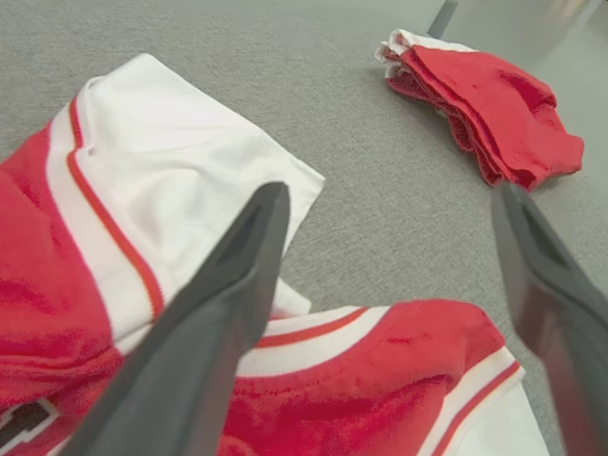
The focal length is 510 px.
more distant: pixel (x=454, y=283) or pixel (x=30, y=440): pixel (x=454, y=283)
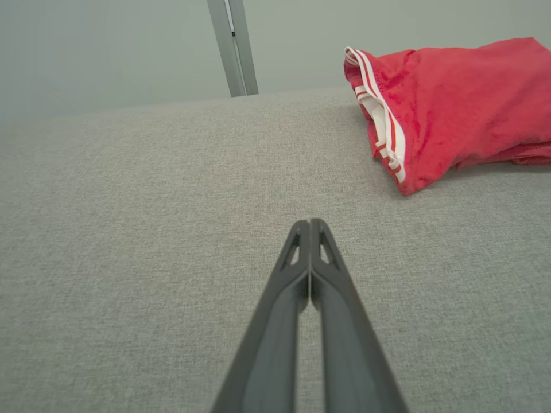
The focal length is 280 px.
more distant: pixel (x=171, y=239) or pixel (x=221, y=33): pixel (x=221, y=33)
